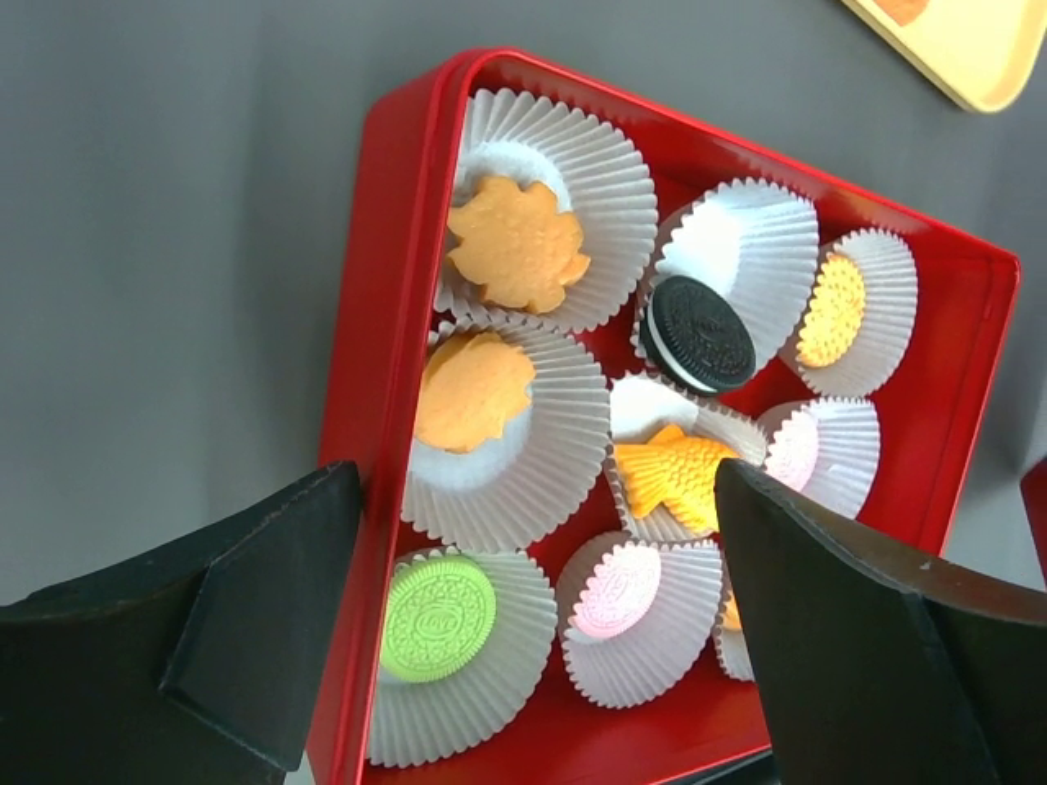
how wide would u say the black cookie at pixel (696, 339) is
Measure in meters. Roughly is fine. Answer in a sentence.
The true width of the black cookie at pixel (696, 339) is 0.04 m.

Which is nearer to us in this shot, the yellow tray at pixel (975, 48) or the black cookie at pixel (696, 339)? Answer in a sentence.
For the yellow tray at pixel (975, 48) versus the black cookie at pixel (696, 339), closer to the camera is the black cookie.

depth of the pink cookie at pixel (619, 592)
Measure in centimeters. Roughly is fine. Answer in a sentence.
The pink cookie at pixel (619, 592) sits 25 cm from the camera.

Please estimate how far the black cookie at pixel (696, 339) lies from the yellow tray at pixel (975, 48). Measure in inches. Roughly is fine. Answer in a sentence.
A straight line from the black cookie at pixel (696, 339) to the yellow tray at pixel (975, 48) would be 9 in long.

